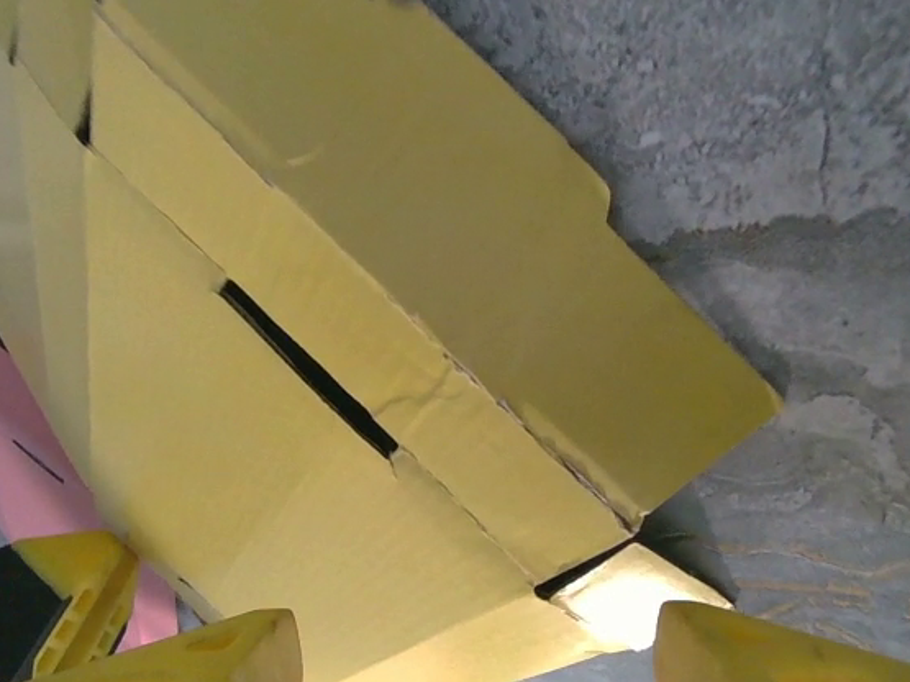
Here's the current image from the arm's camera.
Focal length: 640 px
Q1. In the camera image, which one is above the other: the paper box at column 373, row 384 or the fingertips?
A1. the paper box at column 373, row 384

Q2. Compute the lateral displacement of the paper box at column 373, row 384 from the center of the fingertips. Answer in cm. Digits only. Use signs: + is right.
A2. -1.9

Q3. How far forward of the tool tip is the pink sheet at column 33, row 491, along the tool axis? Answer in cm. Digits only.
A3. 24.4

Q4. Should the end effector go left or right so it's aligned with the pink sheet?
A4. left

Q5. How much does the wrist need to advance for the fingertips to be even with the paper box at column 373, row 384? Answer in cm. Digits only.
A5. 3.7

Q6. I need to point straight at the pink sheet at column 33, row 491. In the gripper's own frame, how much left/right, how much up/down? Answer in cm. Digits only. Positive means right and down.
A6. (-25.7, 13.8)

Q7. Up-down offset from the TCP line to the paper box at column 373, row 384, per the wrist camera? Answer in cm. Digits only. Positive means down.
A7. -2.4

